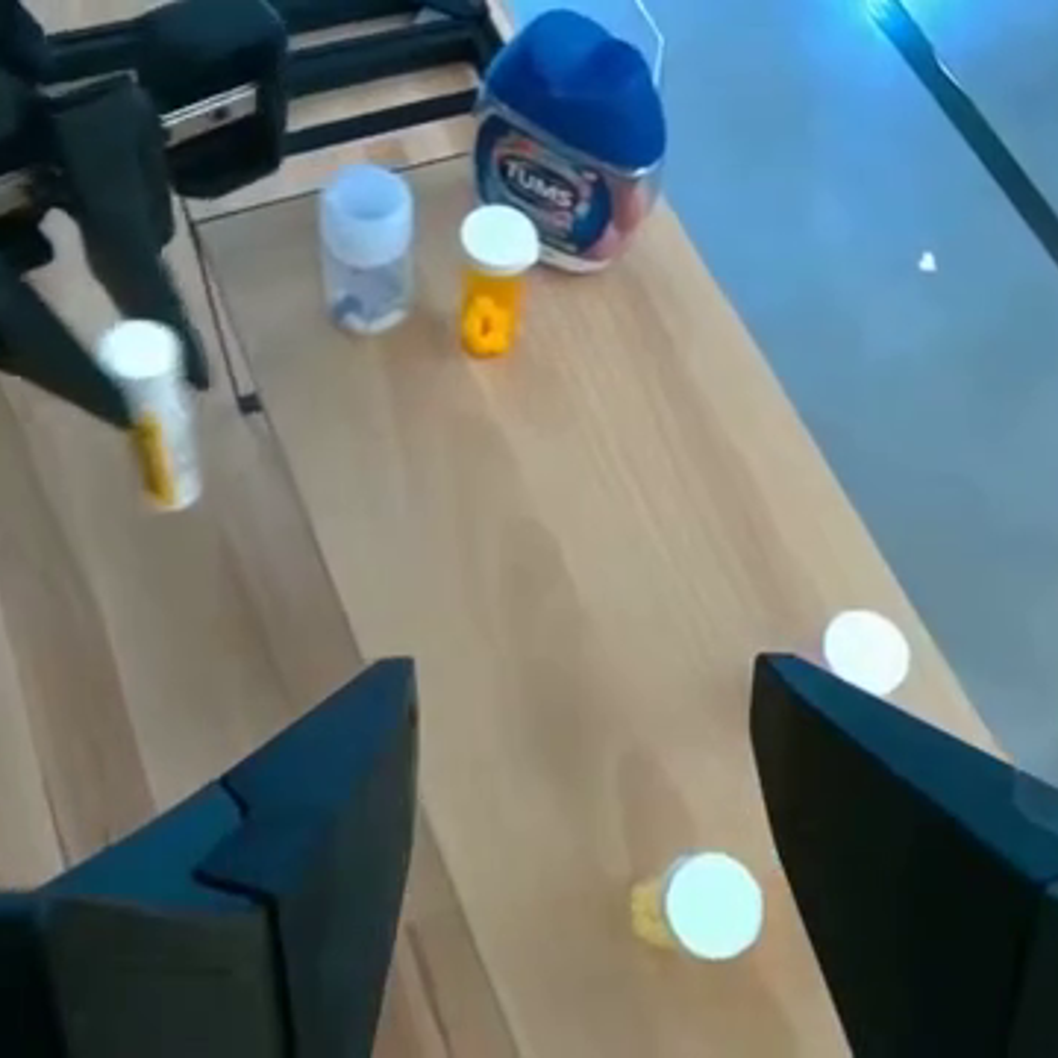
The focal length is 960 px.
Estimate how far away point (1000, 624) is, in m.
1.475
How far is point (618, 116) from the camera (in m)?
0.333
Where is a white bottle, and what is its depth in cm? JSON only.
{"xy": [142, 351], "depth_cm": 23.3}
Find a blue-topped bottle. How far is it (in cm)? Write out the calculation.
Pixel: (571, 119)
Opposite edges: (480, 124), (663, 156)
Span in the image = √((663 − 480)² + (156 − 124)²) = 186 px
True span ≈ 7.0 cm
Distance from the camera = focal length × true span ÷ span in the image = 960 × 7.0 ÷ 186 = 36.1 cm
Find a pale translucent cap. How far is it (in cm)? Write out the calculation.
Pixel: (715, 897)
Opposite edges: (714, 853), (714, 959)
Span in the image = 959 − 853 = 106 px
True span ≈ 2.6 cm
Distance from the camera = focal length × true span ÷ span in the image = 960 × 2.6 ÷ 106 = 23.5 cm
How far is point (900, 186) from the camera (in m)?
1.820
